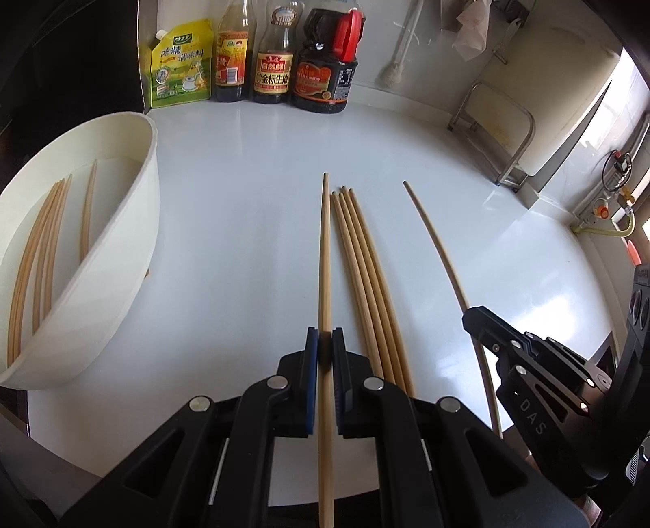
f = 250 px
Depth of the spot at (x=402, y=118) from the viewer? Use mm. Around 433 millimeters
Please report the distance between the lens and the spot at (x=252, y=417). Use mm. Around 59 millimeters
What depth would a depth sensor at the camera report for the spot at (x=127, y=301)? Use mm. Around 132 millimeters
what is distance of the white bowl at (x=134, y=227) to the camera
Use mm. Around 118 millimeters
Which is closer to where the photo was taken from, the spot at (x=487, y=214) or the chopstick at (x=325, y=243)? The chopstick at (x=325, y=243)
